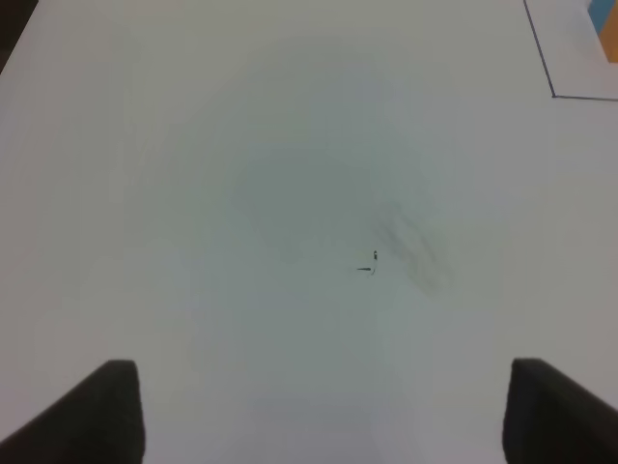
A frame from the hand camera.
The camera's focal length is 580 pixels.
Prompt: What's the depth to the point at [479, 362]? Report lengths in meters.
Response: Roughly 0.382 m.

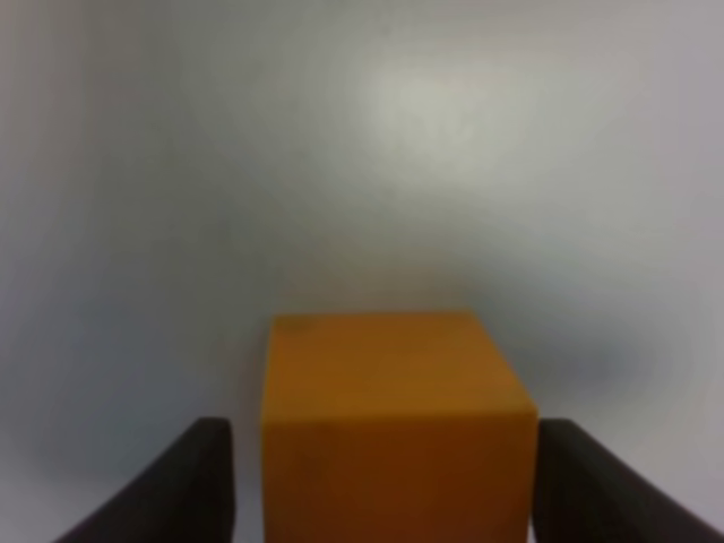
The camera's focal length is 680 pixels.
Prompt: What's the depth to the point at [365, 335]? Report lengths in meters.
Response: Roughly 0.138 m.

